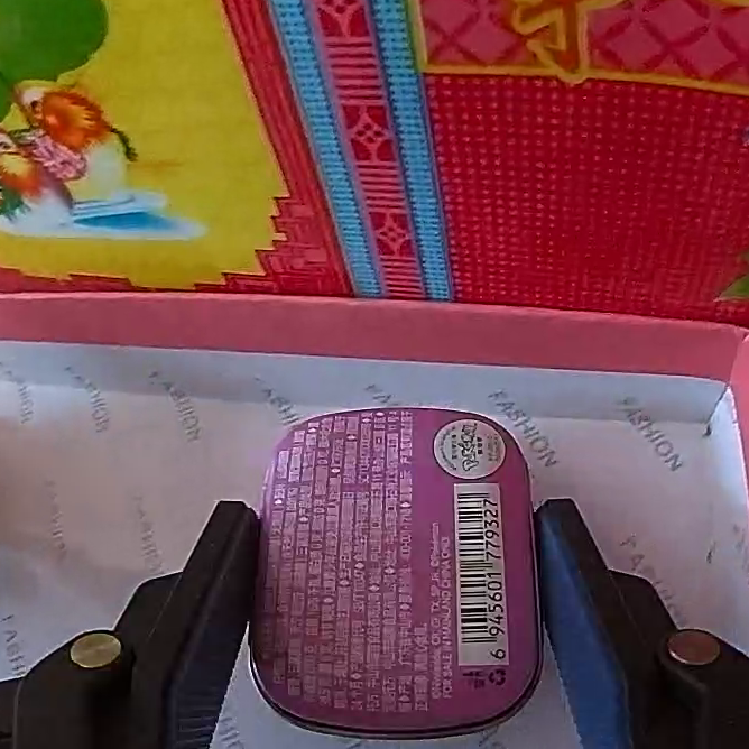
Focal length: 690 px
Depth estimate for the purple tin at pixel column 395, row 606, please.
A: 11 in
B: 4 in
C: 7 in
B
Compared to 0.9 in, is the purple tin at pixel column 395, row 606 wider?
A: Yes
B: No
A
